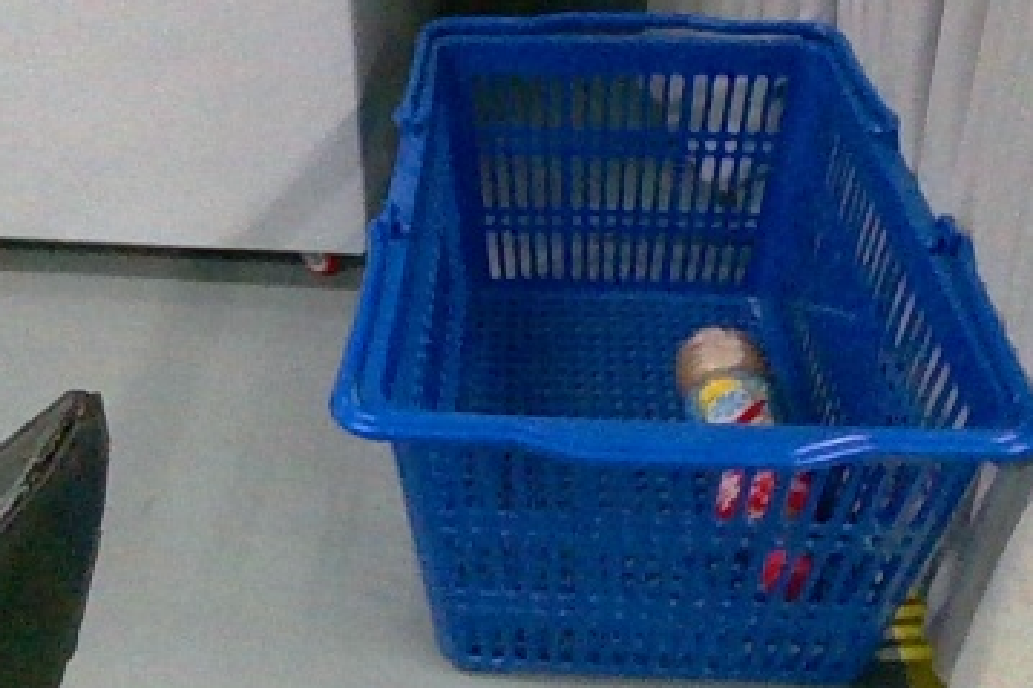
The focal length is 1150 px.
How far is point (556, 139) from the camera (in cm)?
87.2
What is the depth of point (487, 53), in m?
0.819
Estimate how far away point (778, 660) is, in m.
0.654
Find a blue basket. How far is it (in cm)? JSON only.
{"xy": [622, 182], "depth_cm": 89.0}
